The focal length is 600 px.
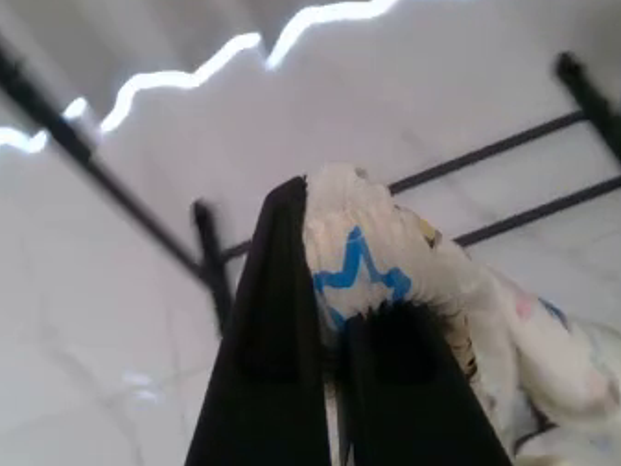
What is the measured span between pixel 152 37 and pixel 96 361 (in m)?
0.686

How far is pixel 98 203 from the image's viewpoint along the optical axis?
1.243 metres

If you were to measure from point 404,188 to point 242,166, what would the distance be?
0.332 meters

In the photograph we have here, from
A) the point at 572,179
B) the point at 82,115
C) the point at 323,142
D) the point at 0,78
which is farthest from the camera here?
the point at 82,115

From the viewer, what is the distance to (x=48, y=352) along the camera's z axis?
43.71 inches

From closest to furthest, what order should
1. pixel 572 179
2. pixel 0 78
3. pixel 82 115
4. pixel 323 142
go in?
1. pixel 0 78
2. pixel 572 179
3. pixel 323 142
4. pixel 82 115

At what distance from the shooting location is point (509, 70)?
1165mm

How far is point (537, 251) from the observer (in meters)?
0.996

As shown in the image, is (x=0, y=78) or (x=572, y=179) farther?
(x=572, y=179)

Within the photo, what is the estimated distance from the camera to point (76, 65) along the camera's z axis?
4.090 feet

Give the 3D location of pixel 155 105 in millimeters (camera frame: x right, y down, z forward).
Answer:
(-352, -290, 1328)

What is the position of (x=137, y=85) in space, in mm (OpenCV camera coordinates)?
(-402, -343, 1350)

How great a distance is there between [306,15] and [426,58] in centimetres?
29.7

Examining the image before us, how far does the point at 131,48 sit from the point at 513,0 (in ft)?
2.661

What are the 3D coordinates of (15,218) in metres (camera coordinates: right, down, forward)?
(-0.653, -0.032, 1.273)

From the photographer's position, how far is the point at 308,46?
131.0 cm

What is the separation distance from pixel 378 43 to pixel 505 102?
0.301 meters

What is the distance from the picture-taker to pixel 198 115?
1292 millimetres

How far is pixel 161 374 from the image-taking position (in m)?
1.041

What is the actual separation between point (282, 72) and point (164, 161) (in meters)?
0.321

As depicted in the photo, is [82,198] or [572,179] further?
[82,198]

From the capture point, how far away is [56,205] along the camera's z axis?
126.5 cm
